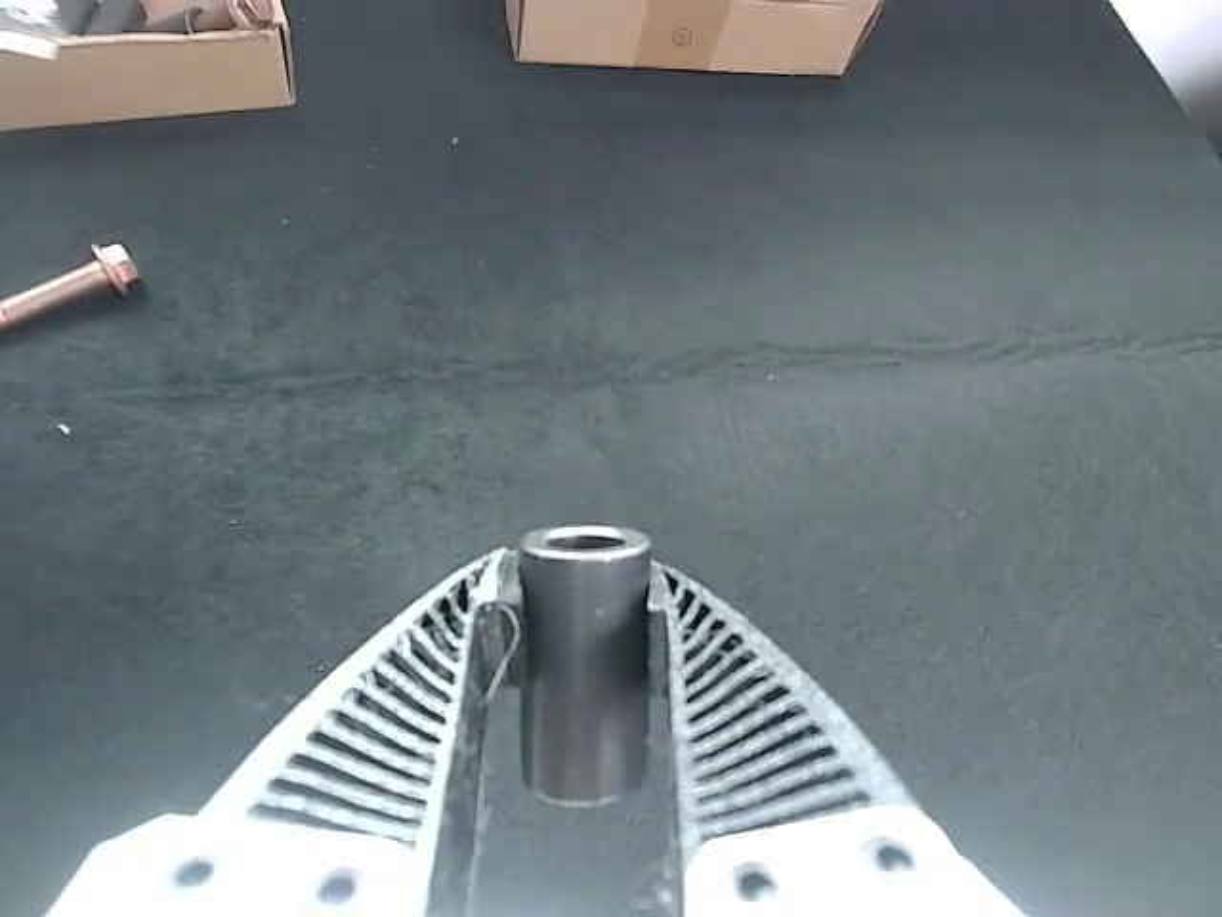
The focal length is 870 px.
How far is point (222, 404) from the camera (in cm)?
33.0
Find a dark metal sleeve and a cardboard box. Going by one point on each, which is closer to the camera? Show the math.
Dark metal sleeve: pixel (583, 574), depth ≈ 12.5 cm
Cardboard box: pixel (745, 37), depth ≈ 44.9 cm
Depths: 12.5 < 44.9
Closer to the camera: dark metal sleeve
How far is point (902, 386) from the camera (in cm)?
38.3
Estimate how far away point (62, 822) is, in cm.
25.6
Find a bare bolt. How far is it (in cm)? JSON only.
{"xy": [111, 268], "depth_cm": 33.7}
